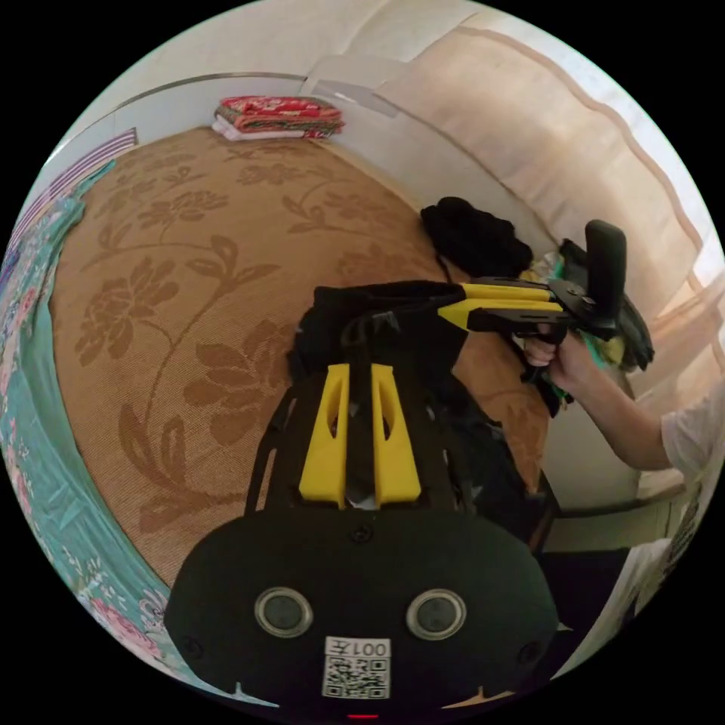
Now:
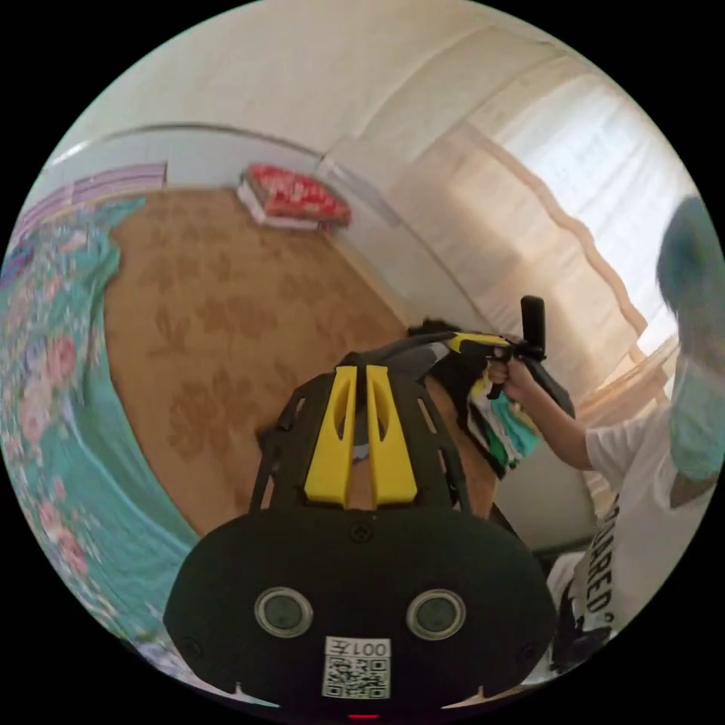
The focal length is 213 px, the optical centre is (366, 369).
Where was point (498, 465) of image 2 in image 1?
[552, 397]
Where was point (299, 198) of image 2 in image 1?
[274, 107]
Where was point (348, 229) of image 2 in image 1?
[340, 132]
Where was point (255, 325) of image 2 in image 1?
[205, 212]
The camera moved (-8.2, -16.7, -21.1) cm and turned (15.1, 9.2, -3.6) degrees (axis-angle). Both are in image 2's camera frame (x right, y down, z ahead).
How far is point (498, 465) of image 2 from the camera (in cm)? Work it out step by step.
Same point in image 1: (552, 397)
Lens distortion: too large to triangulate
Depth by eye: about 81.2 cm
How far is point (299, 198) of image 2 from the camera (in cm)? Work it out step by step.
Same point in image 1: (274, 107)
Lens distortion: too large to triangulate
Depth by eye: about 85.5 cm
